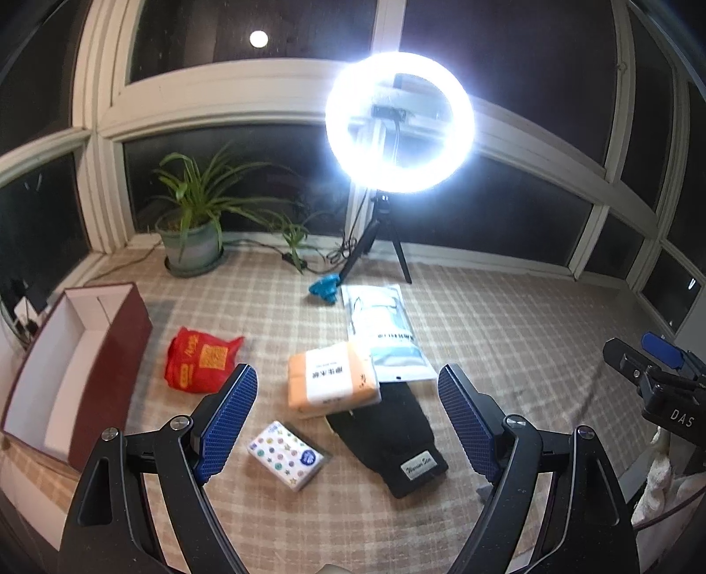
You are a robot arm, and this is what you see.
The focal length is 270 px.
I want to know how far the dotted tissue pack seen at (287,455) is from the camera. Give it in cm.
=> 25.0 cm from the camera.
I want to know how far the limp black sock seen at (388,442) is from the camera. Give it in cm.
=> 28.6 cm from the camera.
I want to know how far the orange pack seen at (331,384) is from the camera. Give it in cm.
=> 30.0 cm from the camera.
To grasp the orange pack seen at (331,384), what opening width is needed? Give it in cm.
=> It's about 10.6 cm across.
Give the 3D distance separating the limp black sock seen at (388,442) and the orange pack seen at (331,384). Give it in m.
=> 0.099 m
